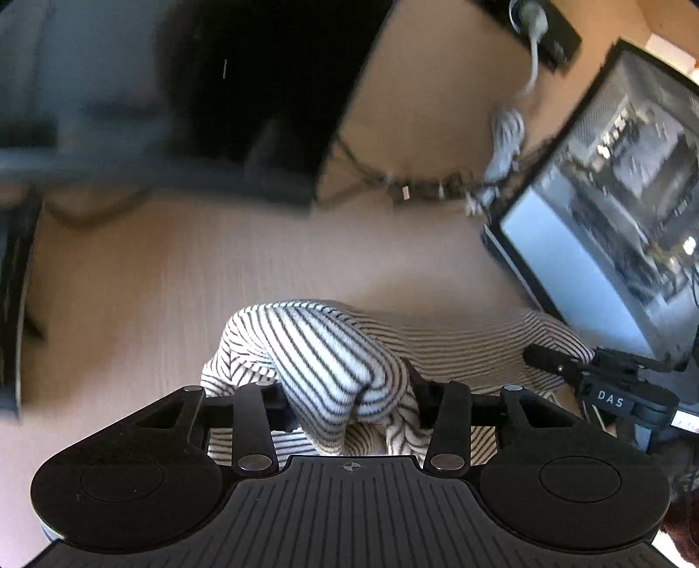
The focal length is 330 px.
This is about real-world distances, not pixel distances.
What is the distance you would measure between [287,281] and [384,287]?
9.5cm

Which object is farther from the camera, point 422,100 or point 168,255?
point 422,100

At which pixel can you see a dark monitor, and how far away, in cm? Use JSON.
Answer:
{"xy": [218, 88], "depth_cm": 11.3}

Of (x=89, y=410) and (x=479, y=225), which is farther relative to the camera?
(x=479, y=225)

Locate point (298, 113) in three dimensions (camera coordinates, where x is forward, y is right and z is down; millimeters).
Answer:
(134, -25, -80)

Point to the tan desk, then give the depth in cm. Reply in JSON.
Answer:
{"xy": [130, 284], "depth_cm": 18.7}

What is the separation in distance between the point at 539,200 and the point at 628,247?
0.151 meters

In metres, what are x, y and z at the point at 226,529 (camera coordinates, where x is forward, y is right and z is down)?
(0.040, -0.021, 0.040)

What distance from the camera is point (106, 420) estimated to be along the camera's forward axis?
0.128 metres

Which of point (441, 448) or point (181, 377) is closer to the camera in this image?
point (441, 448)

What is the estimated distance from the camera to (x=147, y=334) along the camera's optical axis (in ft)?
0.566

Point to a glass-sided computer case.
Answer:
(612, 196)

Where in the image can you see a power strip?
(558, 39)

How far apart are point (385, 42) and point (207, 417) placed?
36.8 centimetres

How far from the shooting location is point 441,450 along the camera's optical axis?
6.4 cm

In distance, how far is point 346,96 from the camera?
13.5cm

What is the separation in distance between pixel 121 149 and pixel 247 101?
0.063m

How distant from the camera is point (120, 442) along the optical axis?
0.180 ft

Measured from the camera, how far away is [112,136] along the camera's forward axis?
0.347ft

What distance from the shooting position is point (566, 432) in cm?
6.1

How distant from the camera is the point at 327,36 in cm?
11.1

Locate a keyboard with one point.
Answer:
[8,306]
